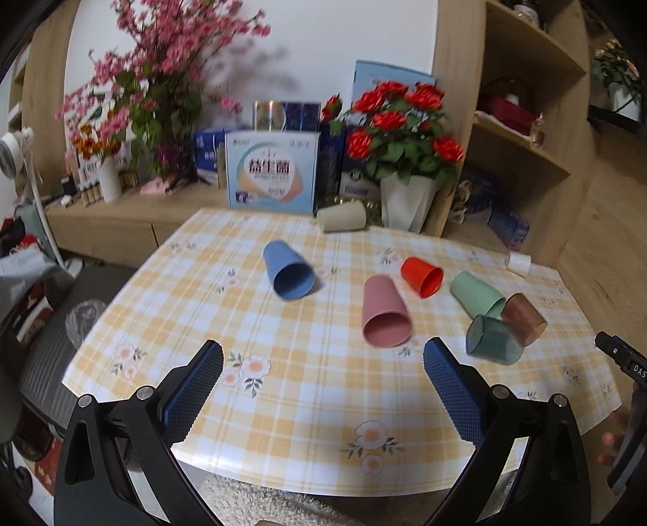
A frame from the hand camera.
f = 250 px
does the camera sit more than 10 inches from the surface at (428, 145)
yes
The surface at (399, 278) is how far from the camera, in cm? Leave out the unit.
47.8
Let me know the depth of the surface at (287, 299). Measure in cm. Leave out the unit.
40.3
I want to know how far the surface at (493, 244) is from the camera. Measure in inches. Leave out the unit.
28.2
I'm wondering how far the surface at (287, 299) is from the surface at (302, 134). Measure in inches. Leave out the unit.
17.7
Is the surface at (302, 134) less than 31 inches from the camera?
yes
